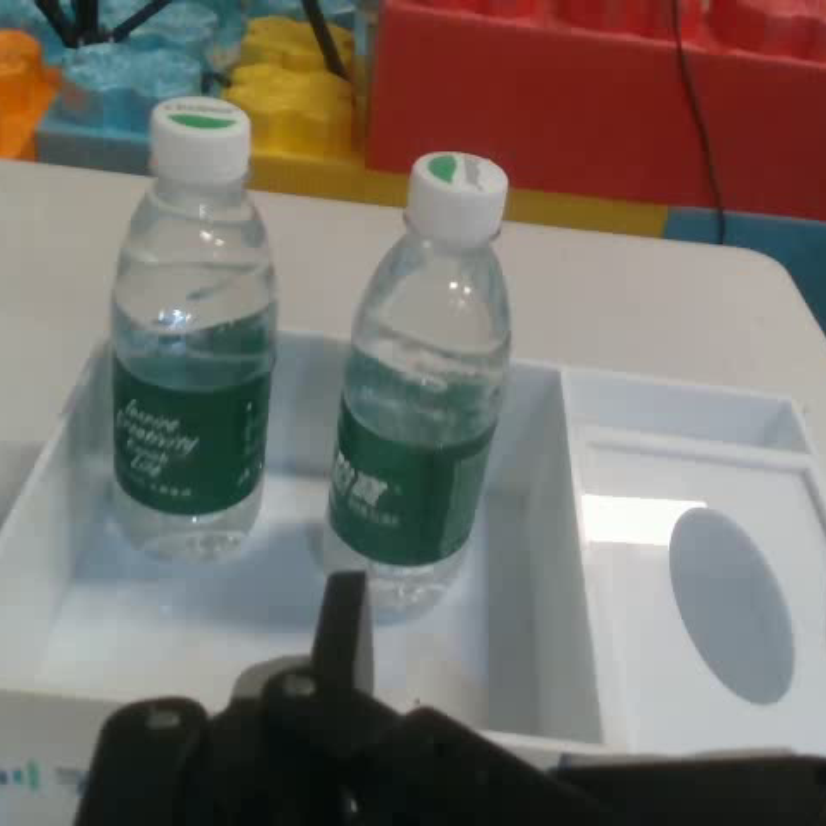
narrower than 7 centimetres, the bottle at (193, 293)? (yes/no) yes
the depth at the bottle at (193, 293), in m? around 0.355 metres
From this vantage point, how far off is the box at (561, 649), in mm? around 374 millimetres
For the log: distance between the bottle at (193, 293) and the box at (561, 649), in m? around 0.181 metres
